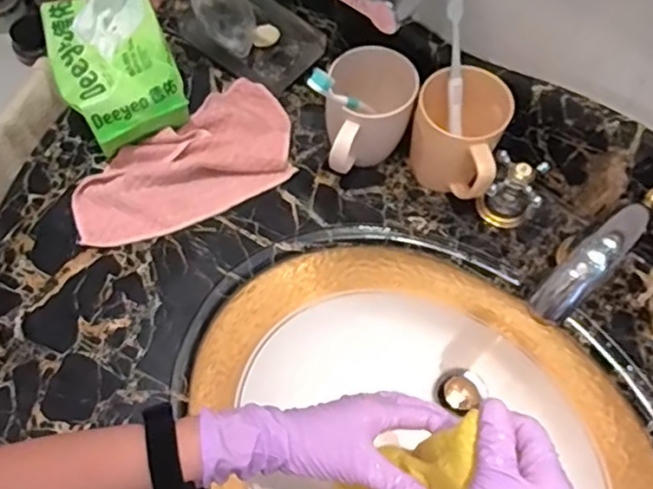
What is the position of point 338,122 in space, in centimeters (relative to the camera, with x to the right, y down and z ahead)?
(1.0, -11.7, 60.4)

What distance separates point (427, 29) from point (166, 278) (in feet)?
1.20

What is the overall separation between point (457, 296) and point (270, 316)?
8.10 inches

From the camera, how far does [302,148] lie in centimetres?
68.2

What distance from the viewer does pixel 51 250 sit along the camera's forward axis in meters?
0.61

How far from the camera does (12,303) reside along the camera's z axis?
0.58 meters

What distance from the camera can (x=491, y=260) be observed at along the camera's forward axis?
63.3 cm

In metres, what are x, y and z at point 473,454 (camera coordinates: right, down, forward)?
(0.091, 0.131, 0.380)

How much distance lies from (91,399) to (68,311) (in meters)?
0.10

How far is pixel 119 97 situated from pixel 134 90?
17 millimetres

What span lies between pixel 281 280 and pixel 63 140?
0.964 feet

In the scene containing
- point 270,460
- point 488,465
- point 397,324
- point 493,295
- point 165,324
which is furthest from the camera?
point 397,324

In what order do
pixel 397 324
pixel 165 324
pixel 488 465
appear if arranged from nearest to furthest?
pixel 488 465
pixel 165 324
pixel 397 324

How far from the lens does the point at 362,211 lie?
651mm

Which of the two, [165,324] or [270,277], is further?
[270,277]

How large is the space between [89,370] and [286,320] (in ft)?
0.75

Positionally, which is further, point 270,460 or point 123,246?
point 123,246

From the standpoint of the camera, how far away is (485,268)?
0.63 metres

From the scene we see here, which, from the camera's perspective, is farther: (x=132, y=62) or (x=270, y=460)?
(x=132, y=62)

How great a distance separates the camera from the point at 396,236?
0.64 m

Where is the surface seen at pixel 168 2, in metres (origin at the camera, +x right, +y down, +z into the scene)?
(-0.200, -0.304, 0.768)

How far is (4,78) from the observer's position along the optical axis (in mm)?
1058

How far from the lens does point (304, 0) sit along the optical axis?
2.334 ft
